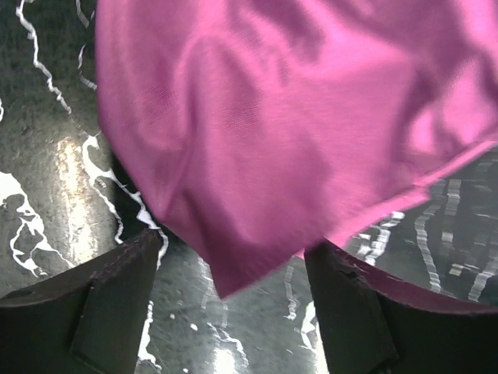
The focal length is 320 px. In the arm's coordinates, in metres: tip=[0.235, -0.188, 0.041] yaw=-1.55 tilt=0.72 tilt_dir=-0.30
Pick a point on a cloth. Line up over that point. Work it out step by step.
Cloth: at (271, 126)
Going straight down, the gripper lands at: (229, 237)
Error right in the image ≈ 0.023 m
Error up in the image ≈ 0.053 m
Image right, in the arm's axes = (cos(yaw), sin(yaw)) = (cos(-1.55), sin(-1.55)) = (0.021, -1.000)
Image up, in the arm's axes = (-sin(yaw), cos(yaw)) = (1.000, 0.021)
Move = error right * image right + error up * image up = 0.023 * (0.021, -1.000) + 0.053 * (1.000, 0.021) = (0.053, -0.022) m
Goal = tip + move = (0.235, -0.188) + (0.053, -0.022) = (0.288, -0.210) m
Distance to move = sqrt(0.053^2 + (-0.022)^2) = 0.057 m
Lined up already (within 0.02 m)? 0.057 >= 0.02, so no
